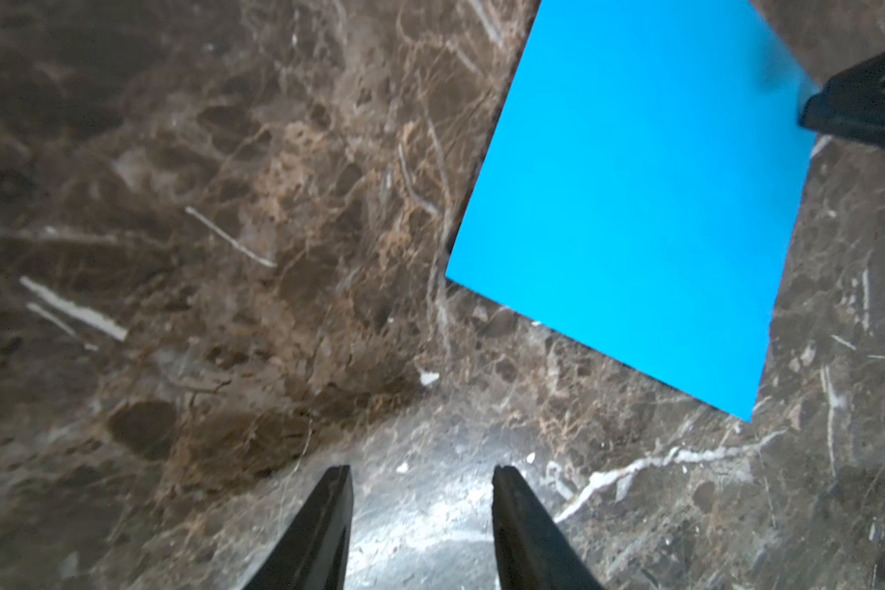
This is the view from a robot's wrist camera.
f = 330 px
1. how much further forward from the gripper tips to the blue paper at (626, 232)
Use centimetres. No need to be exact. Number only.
8
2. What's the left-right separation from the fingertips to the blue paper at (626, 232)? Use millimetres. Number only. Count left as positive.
-94
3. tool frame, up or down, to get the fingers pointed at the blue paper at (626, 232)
up
